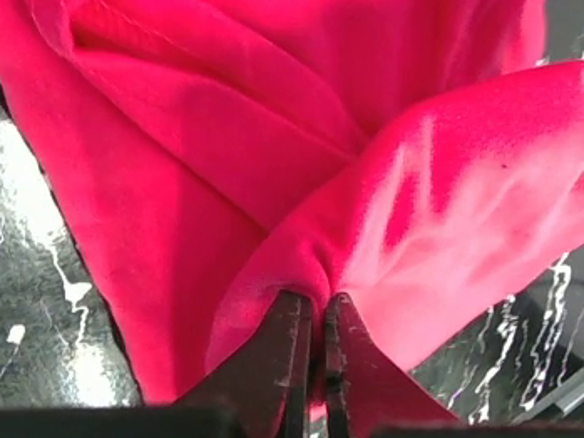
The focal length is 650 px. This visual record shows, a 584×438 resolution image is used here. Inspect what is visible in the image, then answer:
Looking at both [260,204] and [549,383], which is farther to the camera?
[549,383]

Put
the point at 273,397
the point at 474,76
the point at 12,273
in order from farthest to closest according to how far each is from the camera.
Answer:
the point at 474,76
the point at 12,273
the point at 273,397

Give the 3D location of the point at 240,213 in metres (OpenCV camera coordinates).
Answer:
(-0.016, -0.002, 0.201)

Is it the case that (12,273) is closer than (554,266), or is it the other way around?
(12,273)

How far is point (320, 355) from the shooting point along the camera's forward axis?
10.0cm

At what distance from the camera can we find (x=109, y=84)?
168mm

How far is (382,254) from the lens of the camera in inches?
6.06

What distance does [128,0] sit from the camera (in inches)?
6.37

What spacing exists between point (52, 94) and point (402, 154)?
90mm

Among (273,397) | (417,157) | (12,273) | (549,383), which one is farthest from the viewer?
(549,383)

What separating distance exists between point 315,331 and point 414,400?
0.039 m

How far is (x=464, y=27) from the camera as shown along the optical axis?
0.223m

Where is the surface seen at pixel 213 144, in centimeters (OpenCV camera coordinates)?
(-2.2, -2.1, 18.7)

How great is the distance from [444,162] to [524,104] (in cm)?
2.7

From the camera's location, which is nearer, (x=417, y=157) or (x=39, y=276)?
(x=417, y=157)

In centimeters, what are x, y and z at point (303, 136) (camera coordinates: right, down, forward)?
(0.4, -2.4, 19.2)

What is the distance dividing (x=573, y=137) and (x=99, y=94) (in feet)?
0.412

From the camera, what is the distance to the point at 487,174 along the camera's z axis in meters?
0.163

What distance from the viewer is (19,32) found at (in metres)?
0.157

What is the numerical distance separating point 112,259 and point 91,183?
0.027 metres

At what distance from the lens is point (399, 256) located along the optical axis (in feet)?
0.534

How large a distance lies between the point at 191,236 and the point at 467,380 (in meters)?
0.259

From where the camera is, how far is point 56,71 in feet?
0.544
